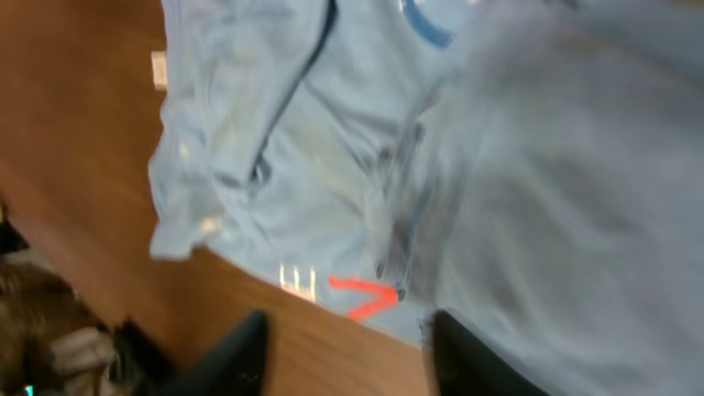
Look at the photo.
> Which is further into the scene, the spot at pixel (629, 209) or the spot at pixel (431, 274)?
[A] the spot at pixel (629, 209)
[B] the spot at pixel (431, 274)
B
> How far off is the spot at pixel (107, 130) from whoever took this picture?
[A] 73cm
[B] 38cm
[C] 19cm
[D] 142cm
B
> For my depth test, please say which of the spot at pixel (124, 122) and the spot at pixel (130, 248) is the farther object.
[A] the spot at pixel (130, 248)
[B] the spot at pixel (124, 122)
A
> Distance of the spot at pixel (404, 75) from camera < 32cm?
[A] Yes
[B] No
A
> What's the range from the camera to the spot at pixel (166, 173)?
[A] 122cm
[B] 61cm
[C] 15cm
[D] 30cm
D
